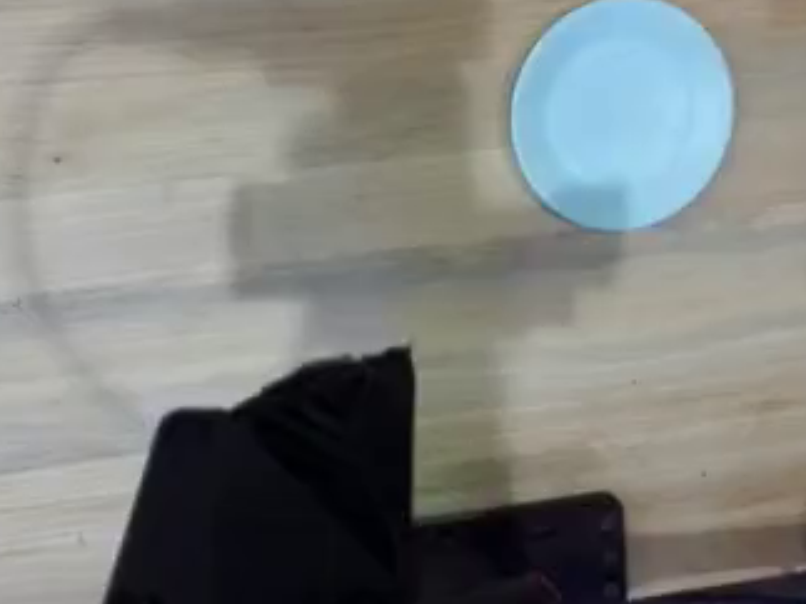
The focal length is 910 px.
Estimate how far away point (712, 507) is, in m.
0.525
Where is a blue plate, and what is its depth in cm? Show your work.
Location: (625, 111)
Opposite edges: (512, 114), (734, 114)
Size in the image = 734 - 512 = 222 px
Actual size ≈ 11.5 cm
Distance = focal length * actual size / size in the image = 910 * 11.5 / 222 = 47.1 cm
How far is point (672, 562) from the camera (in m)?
0.530
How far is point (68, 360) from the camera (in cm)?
45.7
